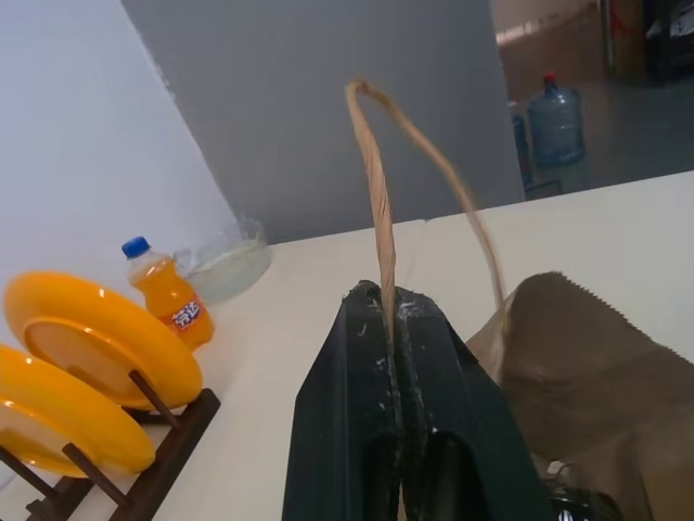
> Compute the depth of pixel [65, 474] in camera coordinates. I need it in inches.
Roughly 14.0 in.
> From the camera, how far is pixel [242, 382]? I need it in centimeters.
Roughly 44.7 cm.
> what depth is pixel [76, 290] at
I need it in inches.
Roughly 13.2 in.
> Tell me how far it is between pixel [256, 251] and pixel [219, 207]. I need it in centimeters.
Roughly 19.9 cm.
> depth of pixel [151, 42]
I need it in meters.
Roughly 0.691 m.
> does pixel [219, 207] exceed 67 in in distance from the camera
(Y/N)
N.
